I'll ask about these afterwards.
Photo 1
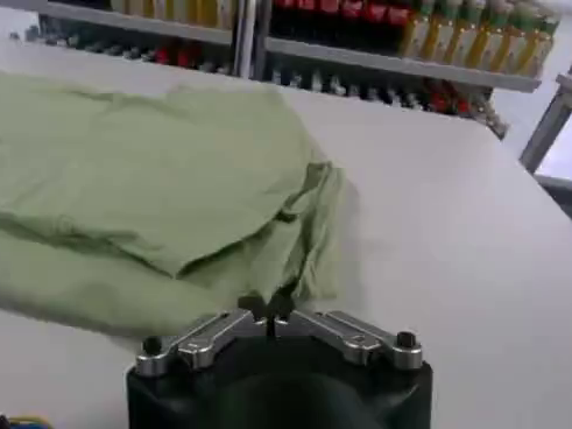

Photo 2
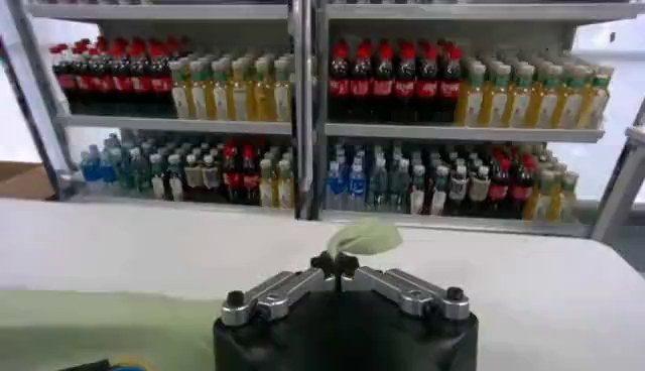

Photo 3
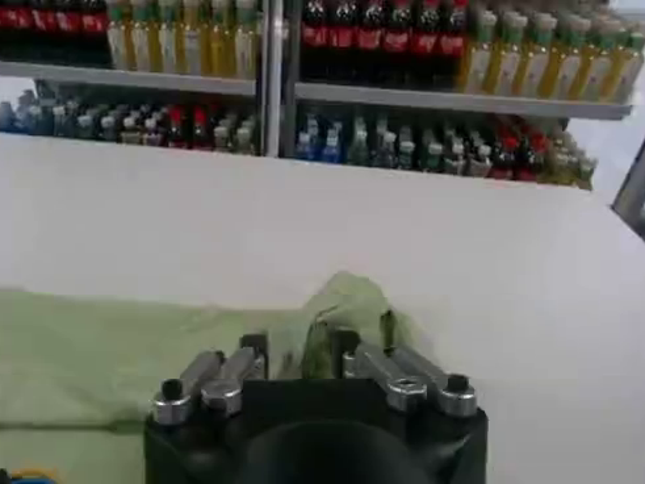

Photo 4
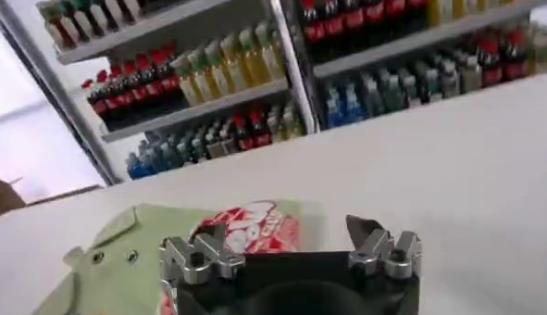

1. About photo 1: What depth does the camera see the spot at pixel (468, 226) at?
38.9 centimetres.
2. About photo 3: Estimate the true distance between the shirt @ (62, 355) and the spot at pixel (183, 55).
111.4 centimetres.
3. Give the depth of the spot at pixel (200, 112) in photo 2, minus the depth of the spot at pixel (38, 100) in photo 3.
-17.4 centimetres.
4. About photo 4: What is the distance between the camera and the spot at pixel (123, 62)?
147.6 centimetres.
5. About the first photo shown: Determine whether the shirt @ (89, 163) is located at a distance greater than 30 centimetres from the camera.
Yes.
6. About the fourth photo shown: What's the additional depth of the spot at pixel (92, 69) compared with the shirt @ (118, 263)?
157.0 centimetres.
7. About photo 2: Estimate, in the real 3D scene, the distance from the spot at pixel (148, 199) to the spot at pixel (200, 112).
42.8 centimetres.
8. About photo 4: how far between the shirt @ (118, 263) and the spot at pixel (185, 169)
24.5 centimetres.
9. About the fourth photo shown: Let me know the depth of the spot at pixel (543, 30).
107.5 centimetres.
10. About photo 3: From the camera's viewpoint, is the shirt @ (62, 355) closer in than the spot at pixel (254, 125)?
Yes.
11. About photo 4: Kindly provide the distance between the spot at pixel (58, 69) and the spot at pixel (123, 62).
80.6 centimetres.
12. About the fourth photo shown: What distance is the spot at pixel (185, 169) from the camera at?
57.9 centimetres.
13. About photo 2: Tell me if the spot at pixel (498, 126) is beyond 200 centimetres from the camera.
No.
